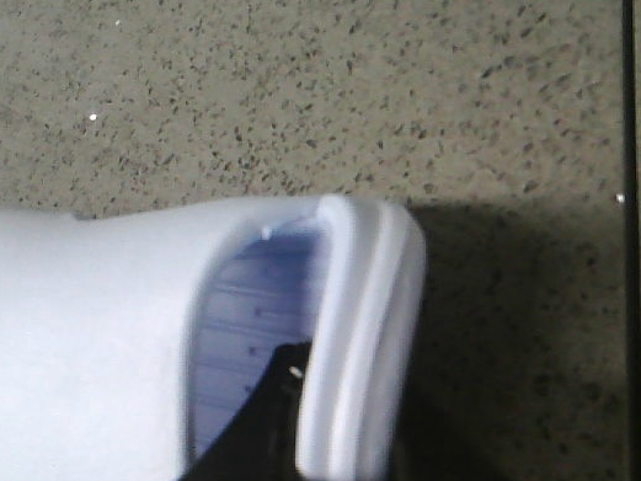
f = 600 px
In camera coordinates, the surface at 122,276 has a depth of 129 millimetres.
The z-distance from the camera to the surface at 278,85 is 202 millimetres.
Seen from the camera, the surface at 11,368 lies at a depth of 144 millimetres.
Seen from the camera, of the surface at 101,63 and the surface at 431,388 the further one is the surface at 101,63.
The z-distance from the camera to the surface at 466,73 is 162 millimetres.
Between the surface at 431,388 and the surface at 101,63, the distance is 211 millimetres.
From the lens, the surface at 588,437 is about 124 millimetres away.
